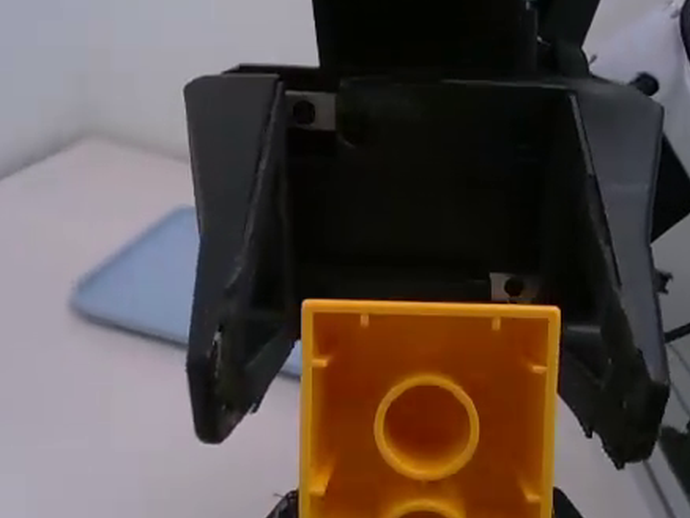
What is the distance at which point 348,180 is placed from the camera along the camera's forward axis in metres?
0.145

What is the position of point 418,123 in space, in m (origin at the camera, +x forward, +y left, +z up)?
(0.141, -0.017, 0.031)

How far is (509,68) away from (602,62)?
129 millimetres

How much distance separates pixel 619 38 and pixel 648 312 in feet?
0.707

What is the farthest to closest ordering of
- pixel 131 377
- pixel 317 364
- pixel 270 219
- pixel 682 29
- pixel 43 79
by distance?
1. pixel 43 79
2. pixel 131 377
3. pixel 682 29
4. pixel 270 219
5. pixel 317 364

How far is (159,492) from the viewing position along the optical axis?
1.225ft

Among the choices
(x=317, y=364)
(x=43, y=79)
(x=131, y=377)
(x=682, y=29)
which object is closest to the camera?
(x=317, y=364)

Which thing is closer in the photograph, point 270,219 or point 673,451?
point 270,219

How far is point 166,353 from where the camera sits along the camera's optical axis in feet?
1.642

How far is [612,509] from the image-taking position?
1.464 feet

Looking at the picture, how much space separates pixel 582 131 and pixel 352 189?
0.172 feet

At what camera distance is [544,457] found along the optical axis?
0.075m

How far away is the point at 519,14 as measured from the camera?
0.477ft

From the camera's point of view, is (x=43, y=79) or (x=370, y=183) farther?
(x=43, y=79)

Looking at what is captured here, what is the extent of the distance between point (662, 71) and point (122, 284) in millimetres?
477

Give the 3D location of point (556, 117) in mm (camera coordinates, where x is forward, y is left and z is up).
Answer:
(137, -48, 32)

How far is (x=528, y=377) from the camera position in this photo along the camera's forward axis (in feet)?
0.258

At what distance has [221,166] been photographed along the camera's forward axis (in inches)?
4.43

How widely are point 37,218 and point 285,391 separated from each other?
13.52 inches

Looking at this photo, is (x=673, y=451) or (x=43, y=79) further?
(x=43, y=79)

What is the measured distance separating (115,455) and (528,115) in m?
0.350

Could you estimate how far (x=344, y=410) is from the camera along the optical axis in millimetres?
83

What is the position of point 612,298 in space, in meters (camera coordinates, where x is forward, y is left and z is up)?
(0.092, -0.042, -0.006)
